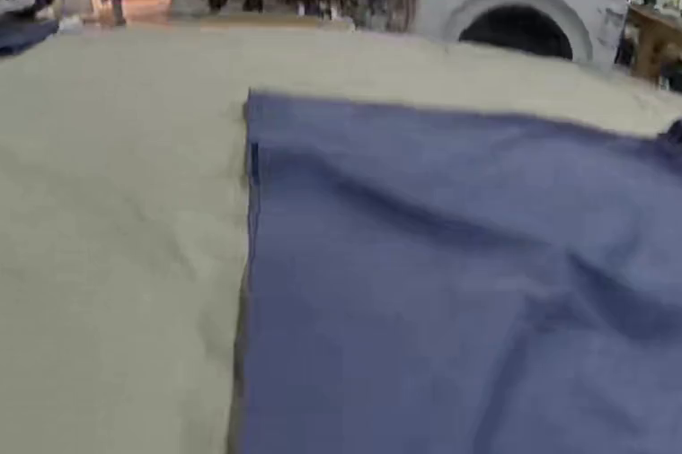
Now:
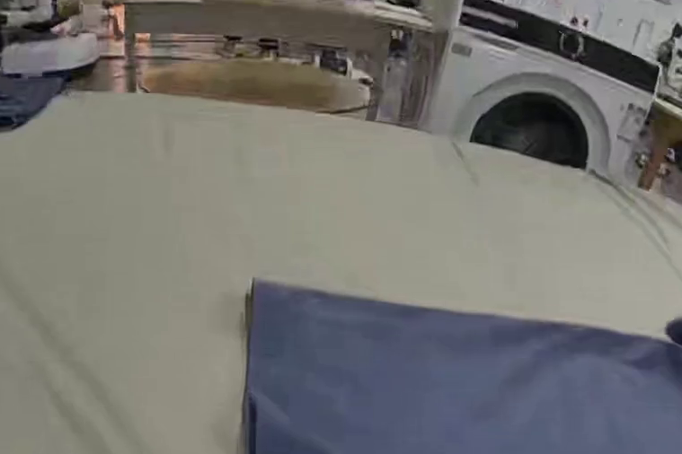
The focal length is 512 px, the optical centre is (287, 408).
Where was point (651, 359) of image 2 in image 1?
[638, 150]
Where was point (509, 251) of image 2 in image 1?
[491, 91]
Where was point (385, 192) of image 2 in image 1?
[369, 59]
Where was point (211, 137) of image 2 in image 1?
[203, 39]
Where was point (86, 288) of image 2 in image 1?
[97, 115]
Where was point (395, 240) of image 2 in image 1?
[381, 80]
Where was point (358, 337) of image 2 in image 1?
[350, 119]
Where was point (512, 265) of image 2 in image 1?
[494, 97]
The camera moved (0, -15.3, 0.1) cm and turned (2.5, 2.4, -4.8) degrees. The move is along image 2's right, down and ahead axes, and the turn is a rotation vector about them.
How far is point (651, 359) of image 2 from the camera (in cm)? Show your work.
Same point in image 1: (638, 150)
Lens distortion: too large to triangulate
Depth ≈ 39.0 cm
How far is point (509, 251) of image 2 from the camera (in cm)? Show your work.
Same point in image 1: (491, 91)
Lens distortion: too large to triangulate
Depth ≈ 51.4 cm
